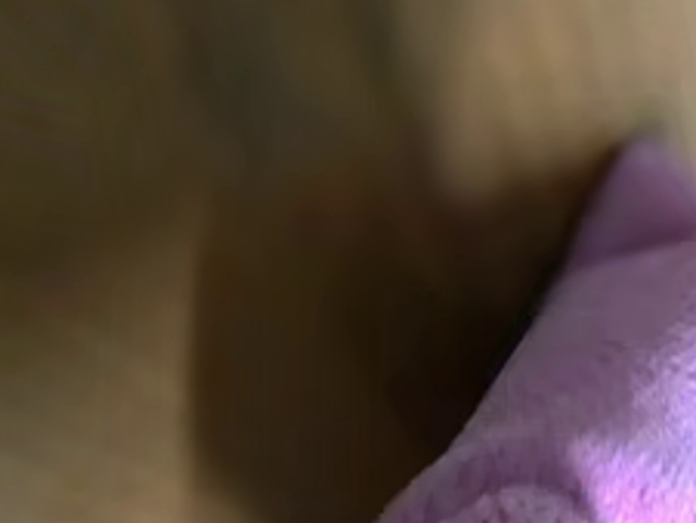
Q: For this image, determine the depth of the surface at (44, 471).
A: About 12.2cm
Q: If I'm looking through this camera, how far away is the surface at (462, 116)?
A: About 15.1cm
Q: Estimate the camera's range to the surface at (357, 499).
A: About 17.7cm
